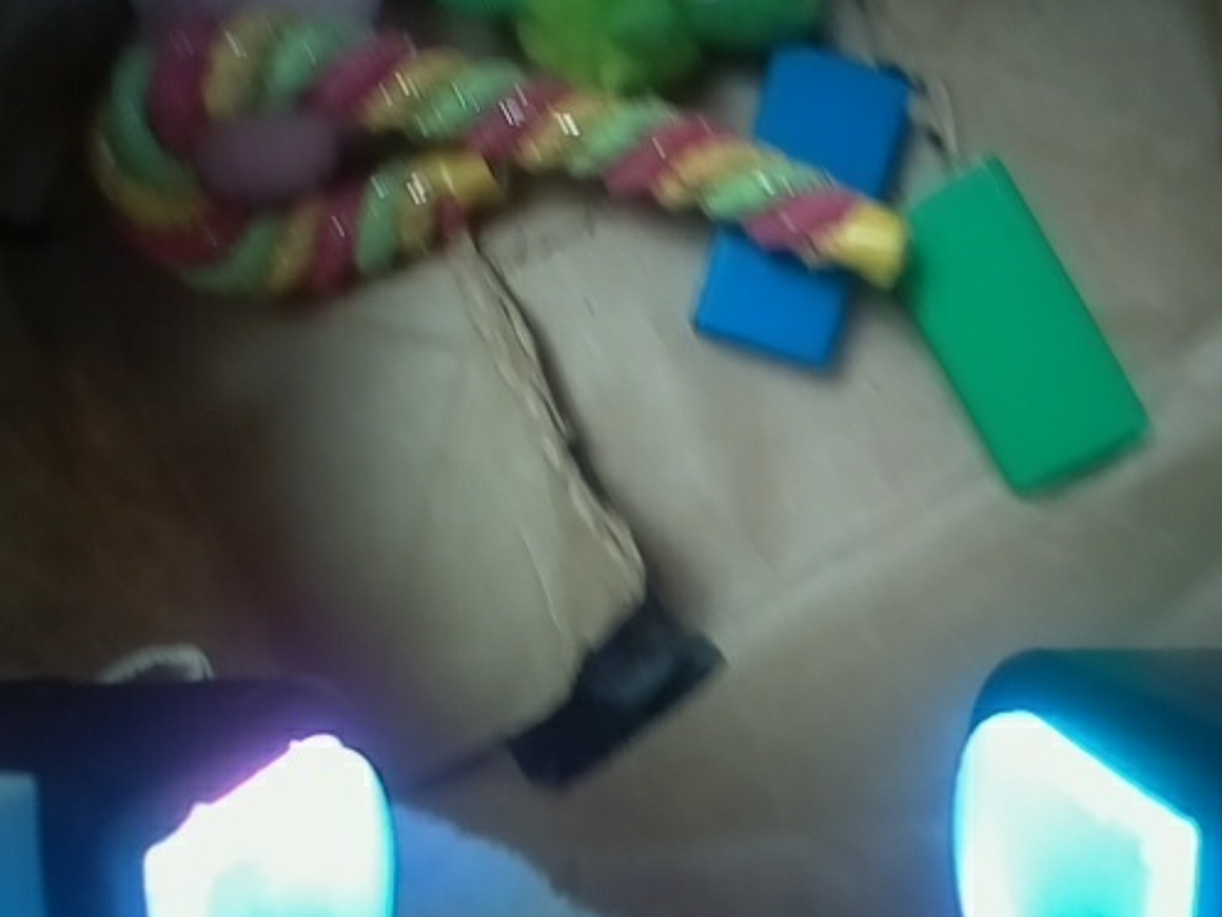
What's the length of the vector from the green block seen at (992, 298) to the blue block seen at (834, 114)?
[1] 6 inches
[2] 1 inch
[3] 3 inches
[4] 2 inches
[4] 2 inches
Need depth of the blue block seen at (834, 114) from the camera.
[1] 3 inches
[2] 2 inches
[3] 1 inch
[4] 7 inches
[4] 7 inches
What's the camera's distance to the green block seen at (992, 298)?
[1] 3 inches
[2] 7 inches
[2] 7 inches
